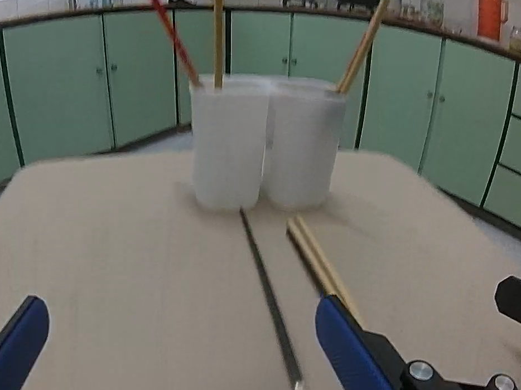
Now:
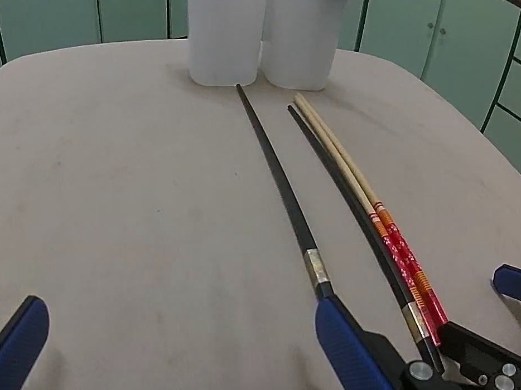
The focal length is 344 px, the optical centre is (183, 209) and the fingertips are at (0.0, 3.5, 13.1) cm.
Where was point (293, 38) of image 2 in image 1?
[293, 161]
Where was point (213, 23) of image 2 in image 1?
[217, 152]
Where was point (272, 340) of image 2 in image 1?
out of view
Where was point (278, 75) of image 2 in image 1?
[278, 194]
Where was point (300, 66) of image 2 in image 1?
[299, 186]
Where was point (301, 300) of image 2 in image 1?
out of view
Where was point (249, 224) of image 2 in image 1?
[246, 360]
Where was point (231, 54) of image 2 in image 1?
[234, 180]
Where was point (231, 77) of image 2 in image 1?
[234, 201]
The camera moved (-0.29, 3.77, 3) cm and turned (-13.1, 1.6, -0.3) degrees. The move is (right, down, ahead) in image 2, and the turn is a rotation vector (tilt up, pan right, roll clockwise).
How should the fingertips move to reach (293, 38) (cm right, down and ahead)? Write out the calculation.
Match in image 1: (293, 161)
Lens distortion: too large to triangulate
Depth by eye ≈ 27.1 cm
Right of the camera ≈ 9.9 cm
Down from the camera ≈ -15.4 cm
Offset = (right, down, depth) - fingertips = (9.9, -15.4, 27.1) - (0.0, 3.5, 13.1) = (9.9, -18.9, 14.0) cm
Between the fingers? no
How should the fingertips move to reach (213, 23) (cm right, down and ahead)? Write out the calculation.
Match in image 1: (217, 152)
Lens distortion: too large to triangulate
Depth by eye ≈ 26.0 cm
Right of the camera ≈ 2.6 cm
Down from the camera ≈ -15.8 cm
Offset = (right, down, depth) - fingertips = (2.6, -15.8, 26.0) - (0.0, 3.5, 13.1) = (2.6, -19.3, 12.9) cm
Between the fingers? no
